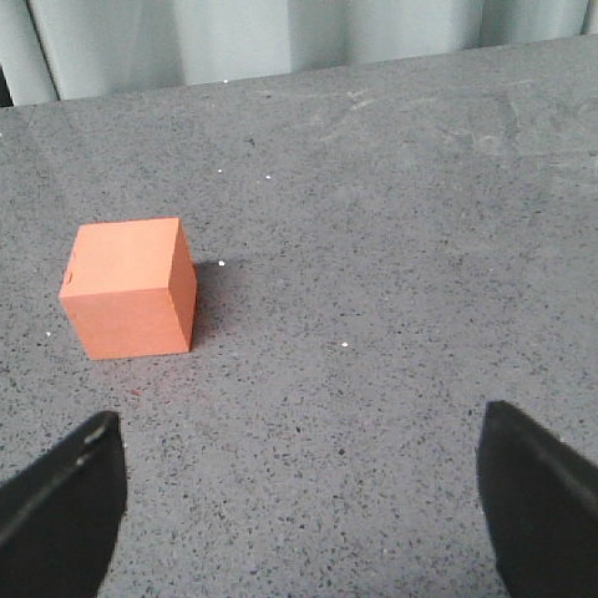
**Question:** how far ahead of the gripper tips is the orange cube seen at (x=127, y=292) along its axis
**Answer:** 8.4 inches

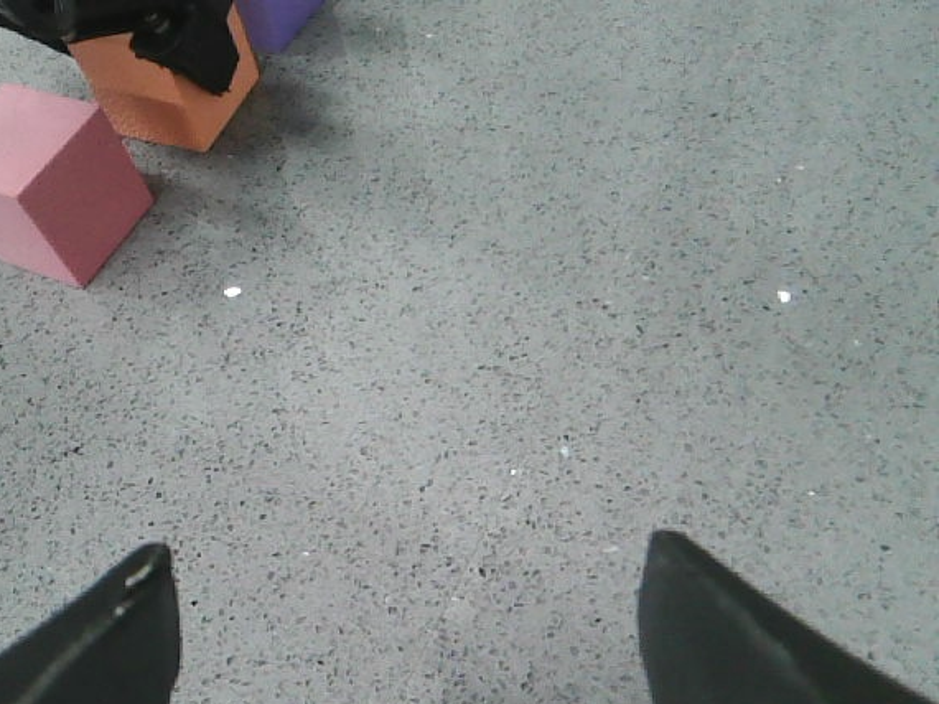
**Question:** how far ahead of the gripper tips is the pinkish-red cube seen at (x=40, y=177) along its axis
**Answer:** 9.8 inches

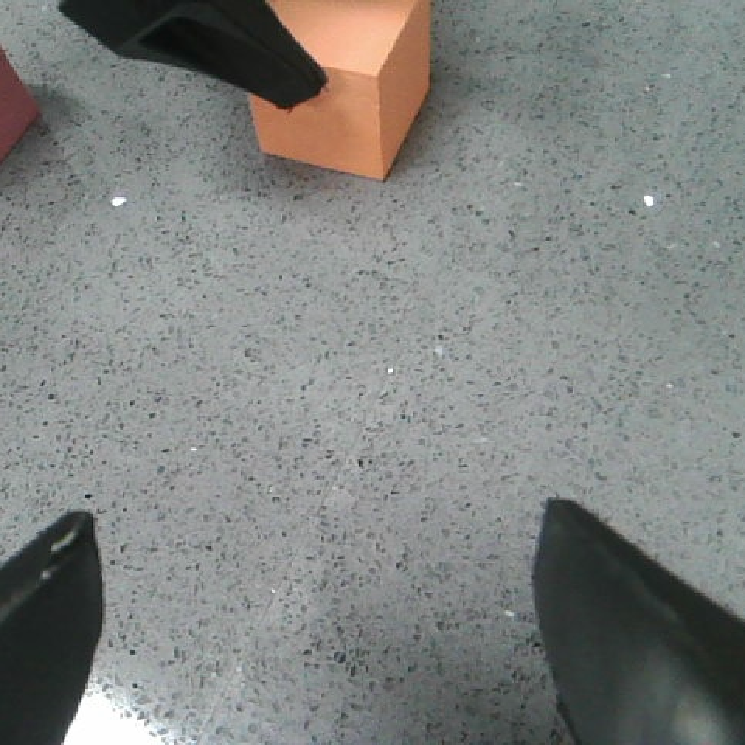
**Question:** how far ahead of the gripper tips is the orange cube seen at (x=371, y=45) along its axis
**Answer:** 8.9 inches

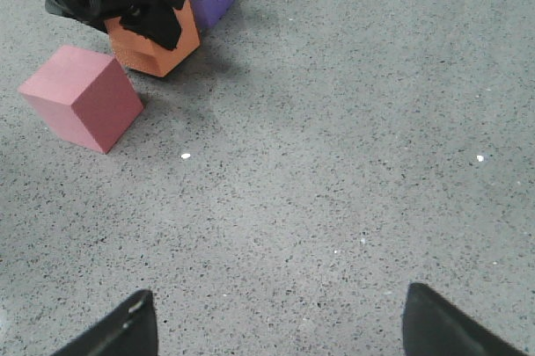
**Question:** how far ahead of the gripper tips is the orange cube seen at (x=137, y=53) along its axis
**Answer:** 12.8 inches

